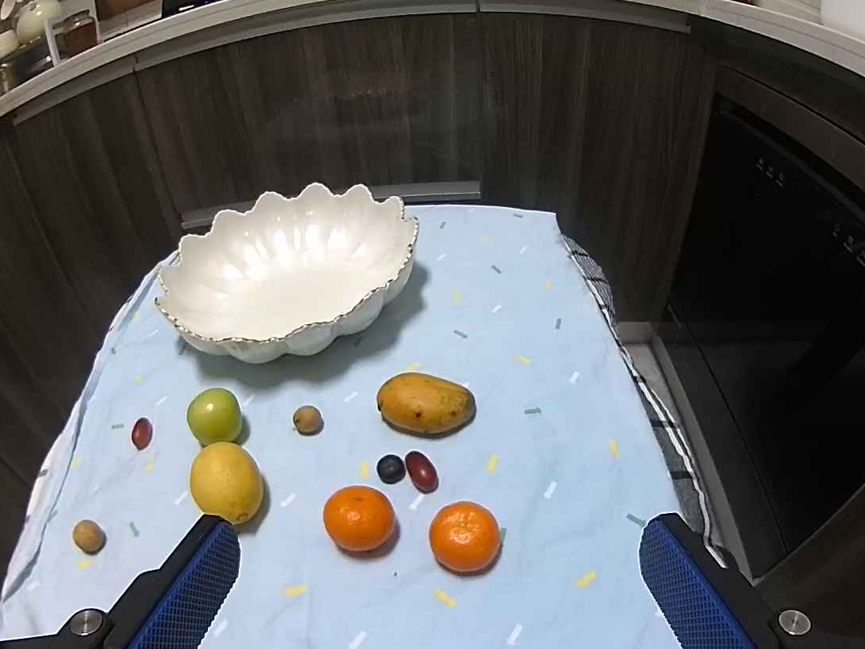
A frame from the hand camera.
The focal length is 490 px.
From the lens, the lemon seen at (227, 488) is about 0.30 m away.
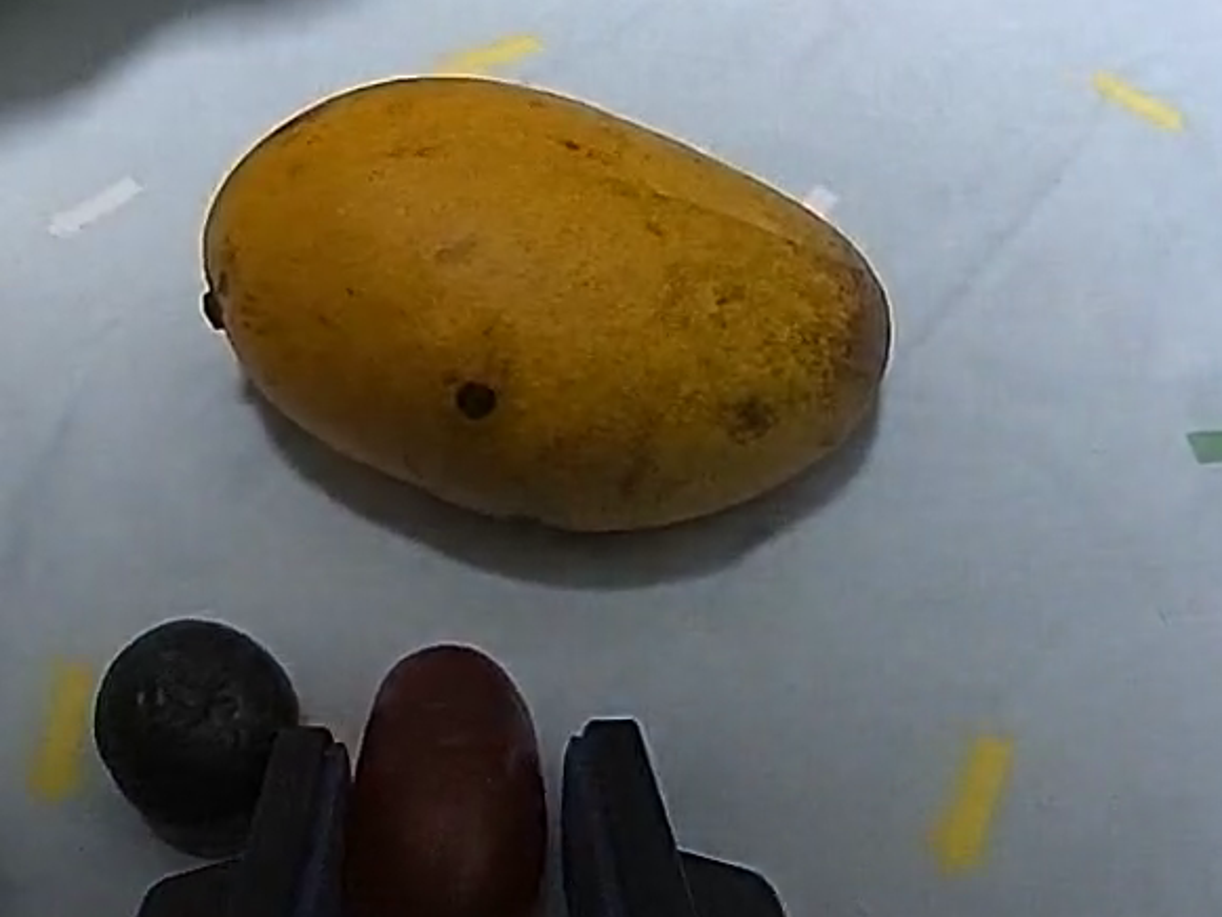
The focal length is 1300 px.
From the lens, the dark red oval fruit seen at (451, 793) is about 0.11 m away.
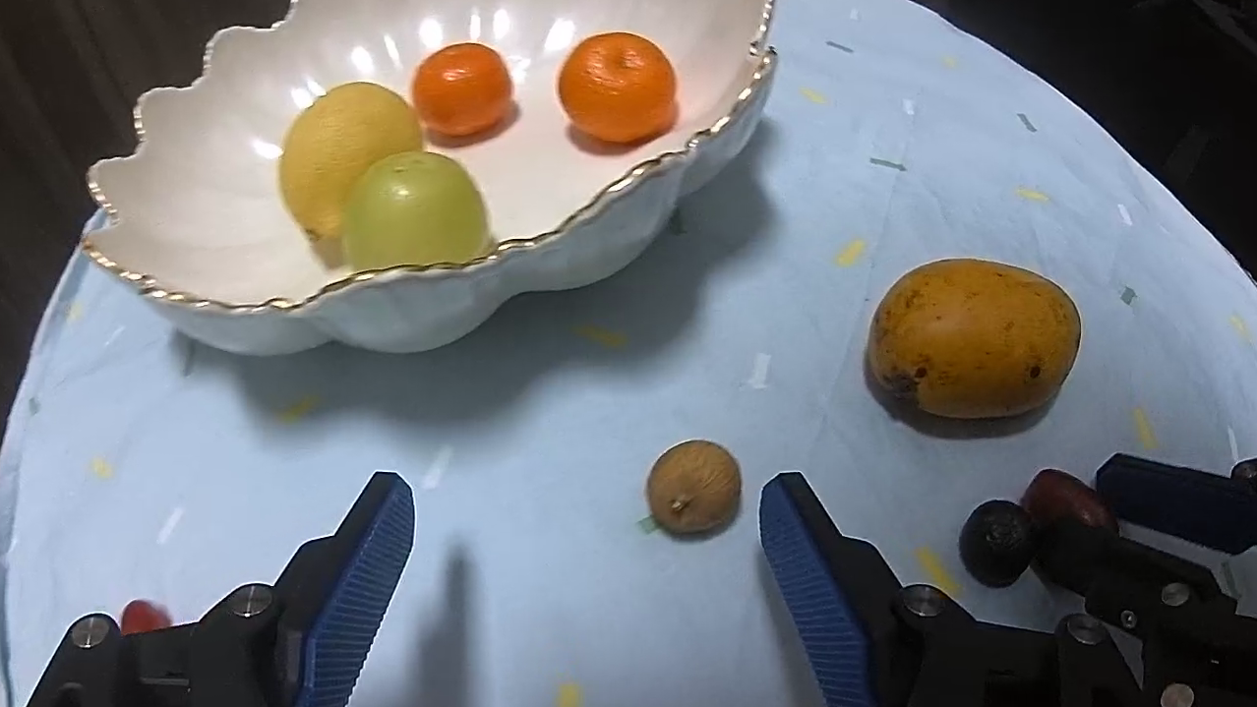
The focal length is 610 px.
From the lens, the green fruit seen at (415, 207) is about 0.17 m away.
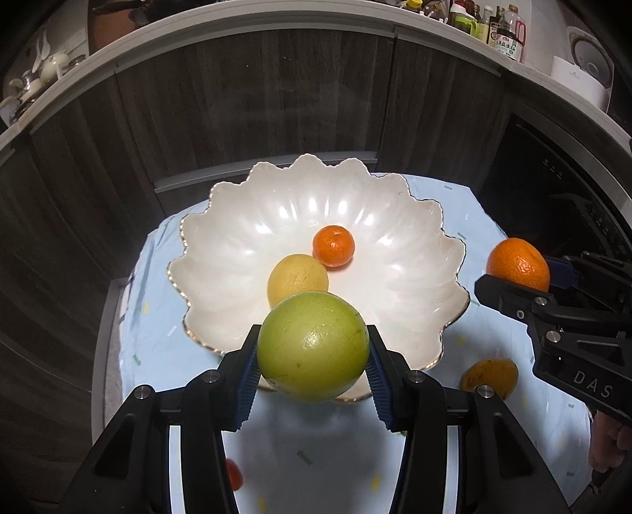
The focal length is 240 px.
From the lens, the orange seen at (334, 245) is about 0.25 m away.
